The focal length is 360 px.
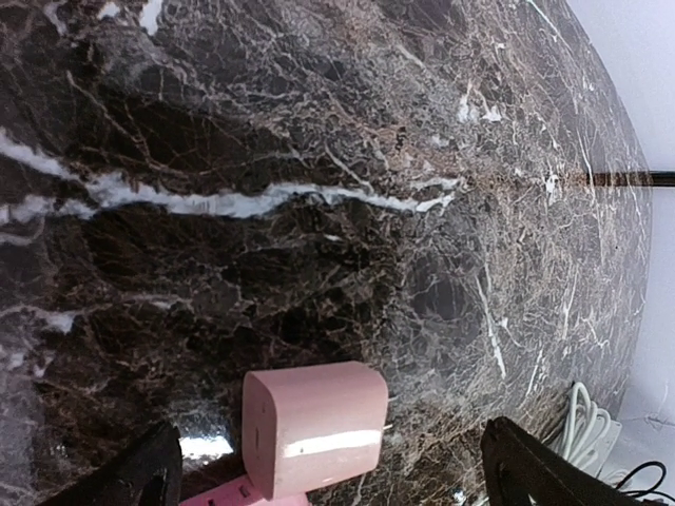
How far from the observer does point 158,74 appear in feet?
0.299

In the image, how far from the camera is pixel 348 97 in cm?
12.8

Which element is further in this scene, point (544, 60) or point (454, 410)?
point (544, 60)

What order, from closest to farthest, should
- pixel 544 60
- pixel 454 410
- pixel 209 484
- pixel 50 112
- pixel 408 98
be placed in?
pixel 50 112 → pixel 209 484 → pixel 408 98 → pixel 454 410 → pixel 544 60

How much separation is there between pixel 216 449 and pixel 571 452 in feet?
1.183

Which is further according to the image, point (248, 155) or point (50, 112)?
point (248, 155)

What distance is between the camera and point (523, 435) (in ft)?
0.253

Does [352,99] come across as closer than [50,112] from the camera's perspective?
No

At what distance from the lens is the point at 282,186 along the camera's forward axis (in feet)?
0.384

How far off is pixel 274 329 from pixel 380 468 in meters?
0.098

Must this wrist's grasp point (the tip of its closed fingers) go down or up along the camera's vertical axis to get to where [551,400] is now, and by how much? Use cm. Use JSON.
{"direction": "down", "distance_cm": 8.2}

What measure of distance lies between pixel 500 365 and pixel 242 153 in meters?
0.197

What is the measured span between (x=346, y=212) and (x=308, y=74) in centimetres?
5.2

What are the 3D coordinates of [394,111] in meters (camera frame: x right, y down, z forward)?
(0.028, -0.060, 0.141)

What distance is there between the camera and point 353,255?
0.443 ft

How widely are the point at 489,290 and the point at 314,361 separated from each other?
114 millimetres

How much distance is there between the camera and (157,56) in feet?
0.295

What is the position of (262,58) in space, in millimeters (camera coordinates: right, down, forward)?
(-22, -66, 108)

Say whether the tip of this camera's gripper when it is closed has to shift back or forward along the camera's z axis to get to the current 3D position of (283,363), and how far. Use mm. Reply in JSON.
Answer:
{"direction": "forward", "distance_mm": 30}

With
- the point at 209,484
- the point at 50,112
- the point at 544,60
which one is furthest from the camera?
the point at 544,60

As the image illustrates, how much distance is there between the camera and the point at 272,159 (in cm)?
11.4

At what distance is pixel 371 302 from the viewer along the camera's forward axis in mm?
142

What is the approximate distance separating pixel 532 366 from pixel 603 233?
0.686 ft

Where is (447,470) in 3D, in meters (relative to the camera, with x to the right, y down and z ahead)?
(0.074, 0.135, 0.190)

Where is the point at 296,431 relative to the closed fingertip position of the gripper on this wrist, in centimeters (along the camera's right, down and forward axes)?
(-1.2, -0.3, 0.4)

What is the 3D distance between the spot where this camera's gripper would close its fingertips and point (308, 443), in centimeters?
1.1

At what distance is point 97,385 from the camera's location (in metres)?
0.088
